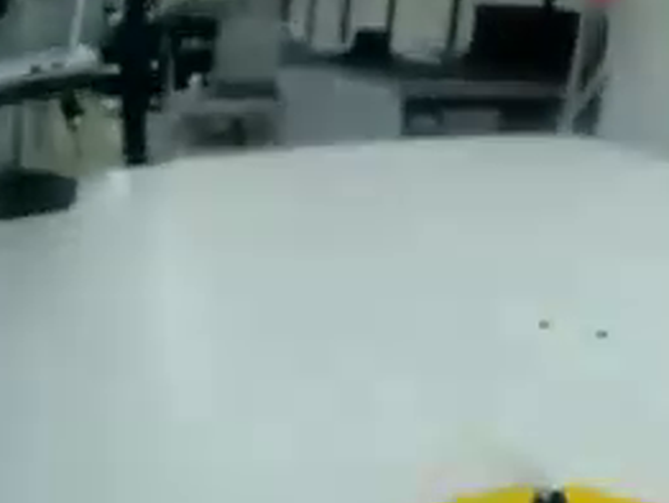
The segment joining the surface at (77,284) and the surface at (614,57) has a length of 367.6 cm.
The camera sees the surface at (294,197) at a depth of 52.0 cm.
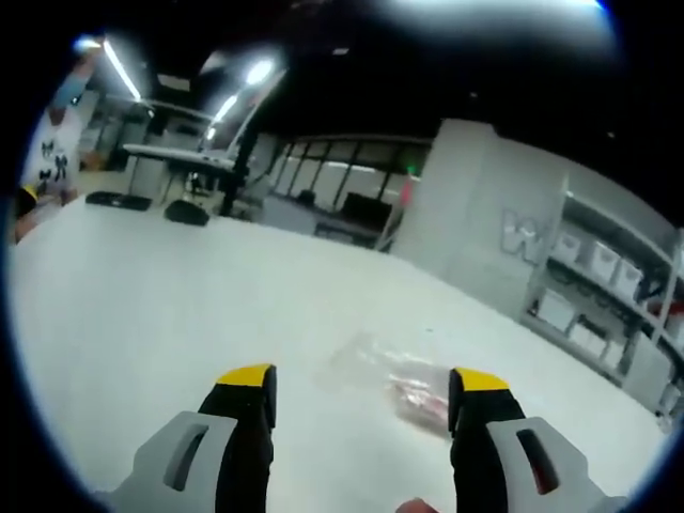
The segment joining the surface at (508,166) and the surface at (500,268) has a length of 131.1 cm.
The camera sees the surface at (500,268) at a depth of 220.1 cm.
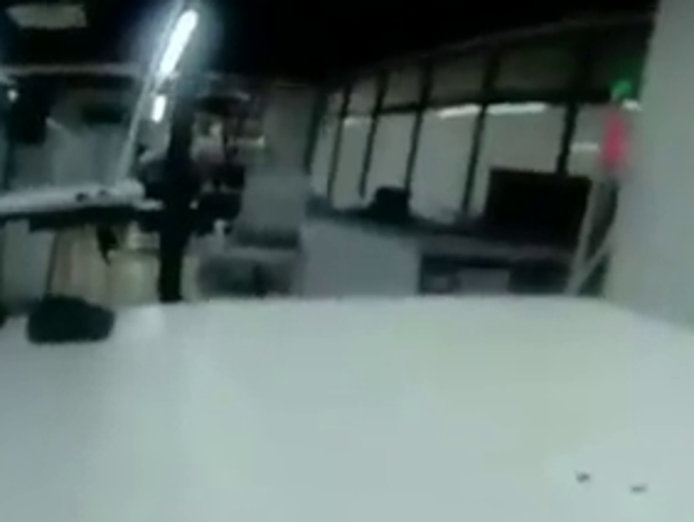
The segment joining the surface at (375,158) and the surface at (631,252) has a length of 315.9 cm.
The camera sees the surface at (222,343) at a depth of 49.5 cm.
